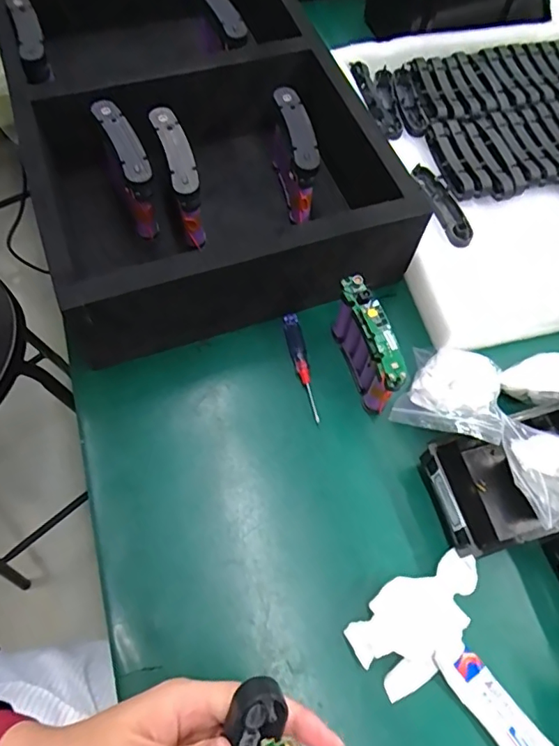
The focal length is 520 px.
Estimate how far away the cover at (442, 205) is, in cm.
62.3
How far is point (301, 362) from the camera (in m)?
0.539
